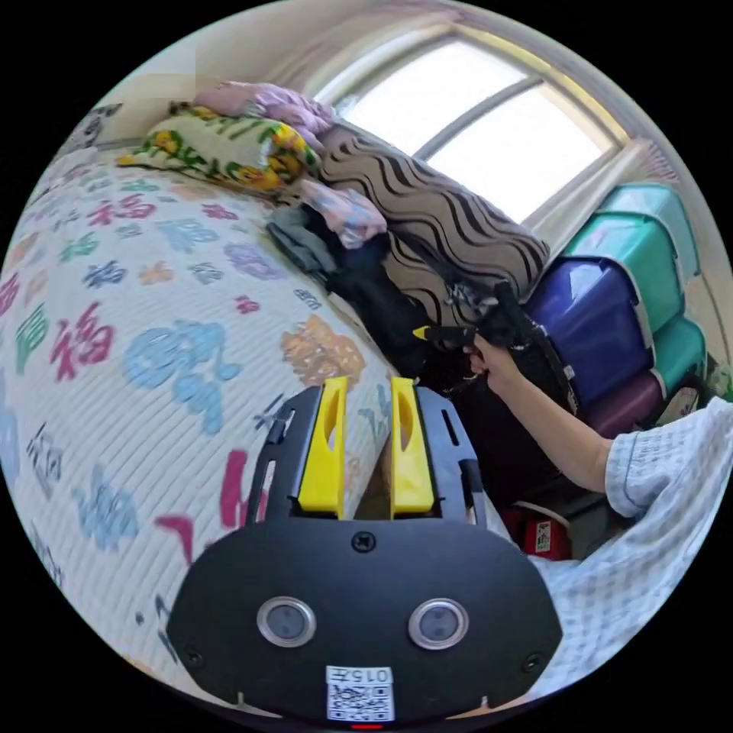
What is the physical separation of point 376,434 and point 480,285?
621 millimetres

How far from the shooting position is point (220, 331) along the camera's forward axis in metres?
0.240

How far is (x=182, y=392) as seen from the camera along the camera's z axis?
17.0 centimetres

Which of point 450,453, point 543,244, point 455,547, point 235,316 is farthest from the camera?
point 543,244

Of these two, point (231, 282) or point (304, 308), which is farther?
point (304, 308)

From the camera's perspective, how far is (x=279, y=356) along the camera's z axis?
0.943ft

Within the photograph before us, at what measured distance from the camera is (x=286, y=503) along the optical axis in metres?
0.058

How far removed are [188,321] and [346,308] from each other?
33.6 centimetres

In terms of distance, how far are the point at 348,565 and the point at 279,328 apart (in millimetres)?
332

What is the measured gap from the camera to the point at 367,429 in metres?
0.321

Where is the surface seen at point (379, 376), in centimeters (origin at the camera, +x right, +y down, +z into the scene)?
(1.7, 0.5, 42.8)

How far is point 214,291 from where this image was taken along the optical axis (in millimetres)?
263

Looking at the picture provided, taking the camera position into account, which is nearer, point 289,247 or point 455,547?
point 455,547

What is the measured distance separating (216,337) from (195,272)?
0.144 metres

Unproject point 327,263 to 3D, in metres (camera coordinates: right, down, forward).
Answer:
(-0.113, -0.283, 0.502)

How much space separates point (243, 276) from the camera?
32.7 cm

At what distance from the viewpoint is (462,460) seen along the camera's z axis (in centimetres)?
7.4

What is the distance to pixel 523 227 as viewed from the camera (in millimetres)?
520

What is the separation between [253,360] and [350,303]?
306 millimetres

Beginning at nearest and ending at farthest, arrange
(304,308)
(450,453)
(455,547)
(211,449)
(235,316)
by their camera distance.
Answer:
(455,547)
(450,453)
(211,449)
(235,316)
(304,308)

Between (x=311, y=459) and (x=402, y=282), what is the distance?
2.276ft

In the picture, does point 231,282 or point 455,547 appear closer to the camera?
point 455,547

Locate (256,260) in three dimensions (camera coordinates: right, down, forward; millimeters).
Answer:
(-241, -240, 378)
